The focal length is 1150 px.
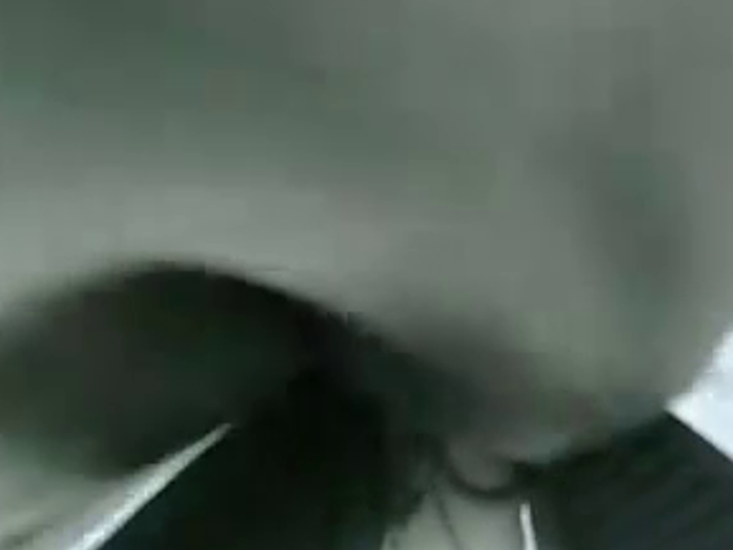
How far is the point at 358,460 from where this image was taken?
0.153 meters

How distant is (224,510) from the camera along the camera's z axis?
0.143m

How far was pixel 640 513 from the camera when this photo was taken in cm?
13.9

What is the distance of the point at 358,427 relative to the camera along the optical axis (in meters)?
0.160

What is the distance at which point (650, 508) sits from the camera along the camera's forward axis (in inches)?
5.48

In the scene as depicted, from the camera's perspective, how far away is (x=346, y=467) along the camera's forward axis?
0.152 meters

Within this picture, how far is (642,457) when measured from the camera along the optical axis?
0.151 metres
